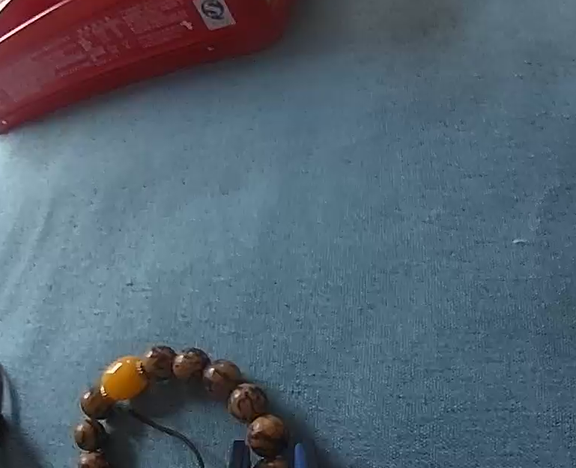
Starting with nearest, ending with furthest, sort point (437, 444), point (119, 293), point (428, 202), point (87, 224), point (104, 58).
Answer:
point (437, 444), point (428, 202), point (119, 293), point (87, 224), point (104, 58)

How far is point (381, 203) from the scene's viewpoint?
0.15 metres

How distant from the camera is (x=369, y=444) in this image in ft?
0.36

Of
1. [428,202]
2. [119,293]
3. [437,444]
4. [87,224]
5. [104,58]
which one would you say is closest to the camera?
[437,444]

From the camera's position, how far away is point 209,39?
0.22 metres

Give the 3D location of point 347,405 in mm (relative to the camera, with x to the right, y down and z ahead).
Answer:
(16, 46, 118)

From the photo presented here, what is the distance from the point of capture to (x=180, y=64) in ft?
0.78

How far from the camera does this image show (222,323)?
14.4cm

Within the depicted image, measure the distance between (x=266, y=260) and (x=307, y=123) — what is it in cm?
6.3

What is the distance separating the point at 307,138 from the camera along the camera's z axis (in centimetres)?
17.6

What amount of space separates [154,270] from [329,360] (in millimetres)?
76

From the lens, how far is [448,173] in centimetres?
14.8

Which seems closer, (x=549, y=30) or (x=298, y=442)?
(x=298, y=442)

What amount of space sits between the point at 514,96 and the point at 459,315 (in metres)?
0.09

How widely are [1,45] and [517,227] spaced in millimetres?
287

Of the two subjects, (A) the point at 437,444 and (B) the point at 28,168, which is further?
(B) the point at 28,168

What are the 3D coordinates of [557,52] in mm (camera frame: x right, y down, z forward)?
(115, -86, 166)

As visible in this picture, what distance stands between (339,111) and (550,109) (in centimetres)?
8.3

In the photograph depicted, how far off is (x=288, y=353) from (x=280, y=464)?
0.110 feet

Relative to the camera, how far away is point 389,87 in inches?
7.05

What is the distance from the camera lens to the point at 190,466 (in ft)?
0.40

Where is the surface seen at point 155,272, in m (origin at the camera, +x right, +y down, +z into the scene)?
(-0.049, 0.013, 0.165)

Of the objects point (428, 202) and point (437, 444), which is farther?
point (428, 202)
